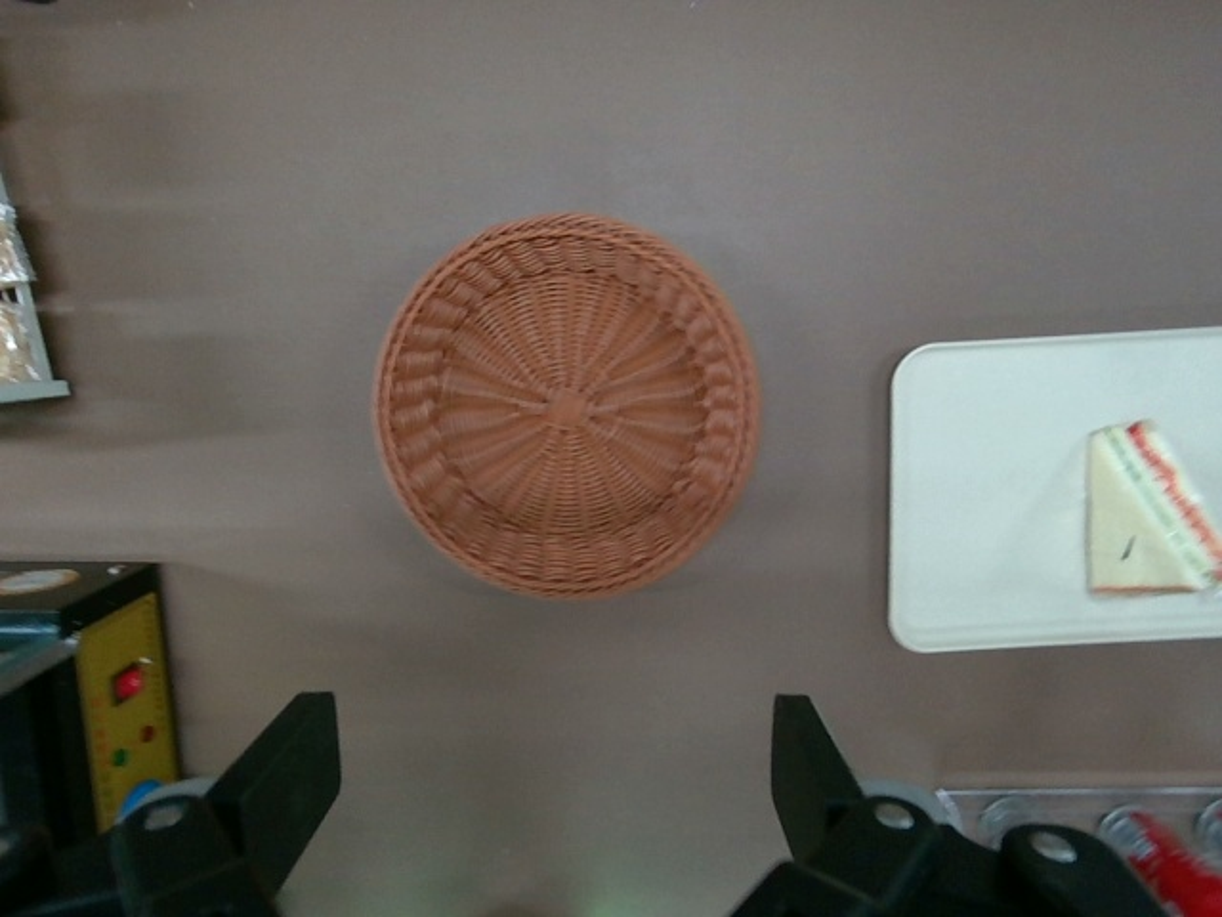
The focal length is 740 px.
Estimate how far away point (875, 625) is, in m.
0.649
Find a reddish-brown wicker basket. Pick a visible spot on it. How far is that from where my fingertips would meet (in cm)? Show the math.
Where the fingertips would meet: pixel (561, 705), depth ≈ 16.3 cm
Reddish-brown wicker basket: pixel (566, 409), depth ≈ 60.6 cm
Forward = object depth - fingertip depth = 60.6 - 16.3 = 44.3 cm
Right of the fingertips ≈ -2.9 cm
Down from the fingertips ≈ -10.0 cm
Distance = √(forward² + right² + down²) = √(44.3² + (-2.9)² + (-10.0)²) = 45.5 cm
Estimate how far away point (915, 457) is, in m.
0.620
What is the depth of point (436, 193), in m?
0.587
